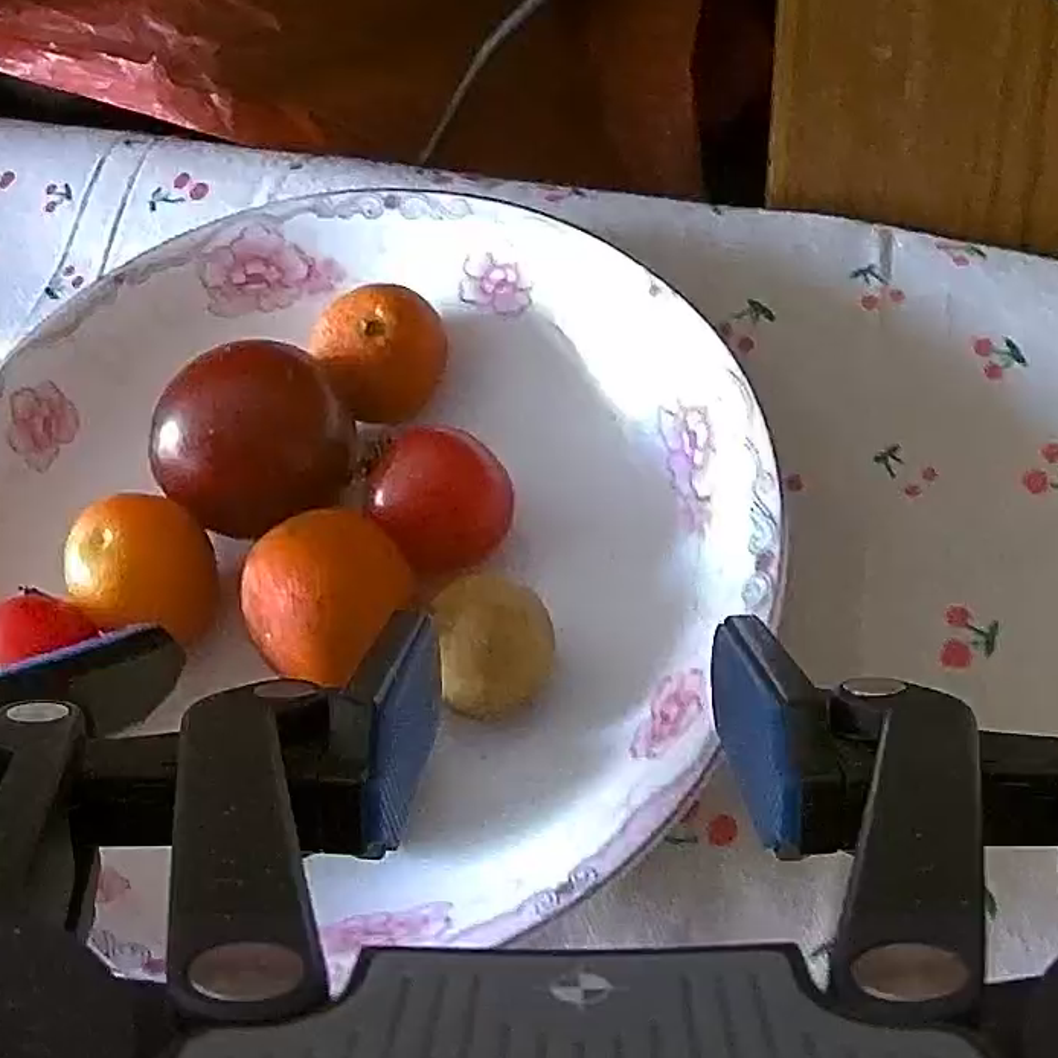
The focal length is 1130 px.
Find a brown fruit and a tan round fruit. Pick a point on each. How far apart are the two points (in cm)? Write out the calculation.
Brown fruit: pixel (255, 430), depth ≈ 21.2 cm
Tan round fruit: pixel (491, 622), depth ≈ 19.6 cm
Gap across the image ≈ 5.8 cm
Depth gap = 21.2 - 19.6 = 1.6 cm
Total distance = √(gap across the image² + depth gap²) = √(5.8² + 1.6²) = 6.0 cm
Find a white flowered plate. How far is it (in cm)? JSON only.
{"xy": [619, 409], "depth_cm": 23.8}
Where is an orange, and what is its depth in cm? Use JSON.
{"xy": [322, 581], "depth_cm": 19.2}
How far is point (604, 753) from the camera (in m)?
0.191
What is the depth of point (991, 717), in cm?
20.0
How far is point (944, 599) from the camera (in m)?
0.217
